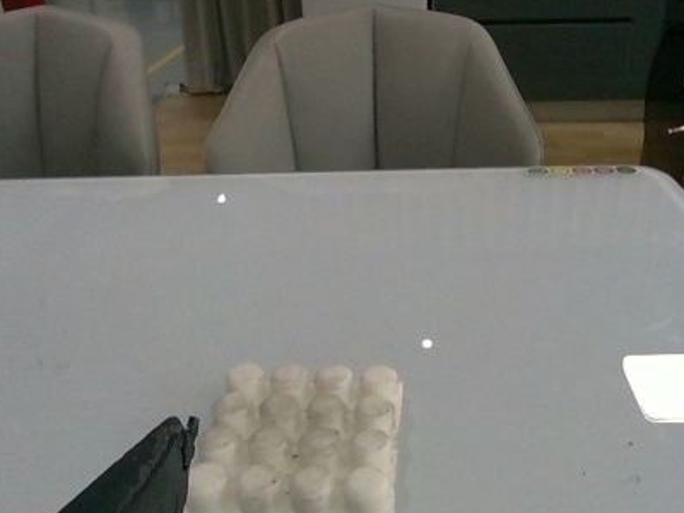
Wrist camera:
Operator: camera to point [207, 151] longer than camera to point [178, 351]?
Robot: yes
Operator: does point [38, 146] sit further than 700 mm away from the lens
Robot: yes
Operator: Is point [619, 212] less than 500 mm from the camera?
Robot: no
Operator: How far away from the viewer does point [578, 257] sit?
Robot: 677 mm
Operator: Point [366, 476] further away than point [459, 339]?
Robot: no
